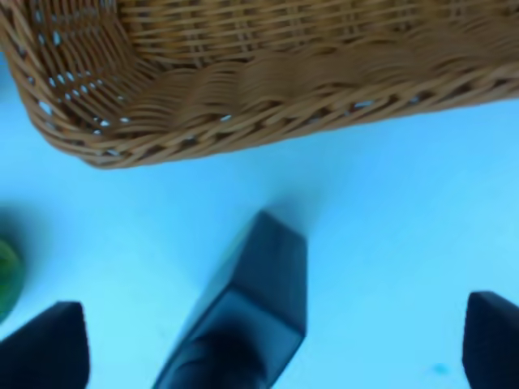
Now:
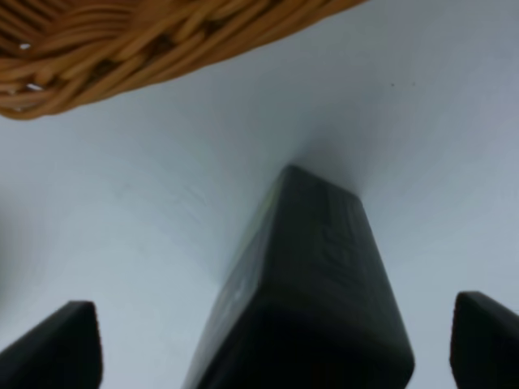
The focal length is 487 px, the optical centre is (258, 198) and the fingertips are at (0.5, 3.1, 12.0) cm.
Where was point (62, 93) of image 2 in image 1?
[129, 158]
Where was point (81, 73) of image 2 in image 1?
[143, 150]
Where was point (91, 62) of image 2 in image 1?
[149, 146]
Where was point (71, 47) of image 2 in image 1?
[137, 132]
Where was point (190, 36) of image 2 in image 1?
[207, 139]
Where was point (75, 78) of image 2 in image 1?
[138, 152]
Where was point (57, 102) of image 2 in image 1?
[125, 163]
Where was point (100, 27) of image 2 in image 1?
[155, 122]
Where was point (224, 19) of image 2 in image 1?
[228, 133]
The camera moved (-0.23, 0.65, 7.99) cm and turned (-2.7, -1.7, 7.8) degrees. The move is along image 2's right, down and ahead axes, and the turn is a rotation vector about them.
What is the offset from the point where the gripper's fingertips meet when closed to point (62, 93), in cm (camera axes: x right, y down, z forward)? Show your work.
Match in image 1: (129, 158)
Lens distortion: small
Without the rotation = (129, 158) rotated by (2.7, 1.7, -7.8) degrees = (138, 152)
Shift in x = 138 − 62 = 76 px
Pixels from centre = 138 − 258 = -120 px
Depth = (focal length × move right − pixels from centre × move ahead) ÷ shift = (487 × (-0.23) − (-120) × 7.99) ÷ 76 = (-112.01 − (-958.8)) ÷ 76 = 846.79 ÷ 76 = 11.1 cm
Right of the camera = (x − centre x) × depth ÷ focal length = (62 − 258) × 11.1 ÷ 487 = -4.5 cm
Down from the camera = (y − centre y) × depth ÷ focal length = (93 − 198) × 11.1 ÷ 487 = -2.4 cm
Offset = (right, down, depth) − fingertips = (-4.5, -2.4, 11.1) − (0.5, 3.1, 12.0) = (-5.0, -5.5, -0.9) cm
Is that point where the fingertips would close? no
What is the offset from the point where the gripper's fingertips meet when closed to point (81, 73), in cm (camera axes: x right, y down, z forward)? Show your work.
Match in image 1: (143, 150)
Lens distortion: small
Without the rotation = (143, 150) rotated by (2.7, 1.7, -7.8) degrees = (151, 142)
Shift in x = 151 − 81 = 70 px
Pixels from centre = 151 − 258 = -107 px
Depth = (focal length × move right − pixels from centre × move ahead) ÷ shift = (487 × (-0.23) − (-107) × 7.99) ÷ 70 = (-112.01 − (-854.93)) ÷ 70 = 742.92 ÷ 70 = 10.6 cm
Right of the camera = (x − centre x) × depth ÷ focal length = (81 − 258) × 10.6 ÷ 487 = -3.9 cm
Down from the camera = (y − centre y) × depth ÷ focal length = (73 − 198) × 10.6 ÷ 487 = -2.7 cm
Offset = (right, down, depth) − fingertips = (-3.9, -2.7, 10.6) − (0.5, 3.1, 12.0) = (-4.4, -5.8, -1.4) cm
Is that point where the fingertips would close? no
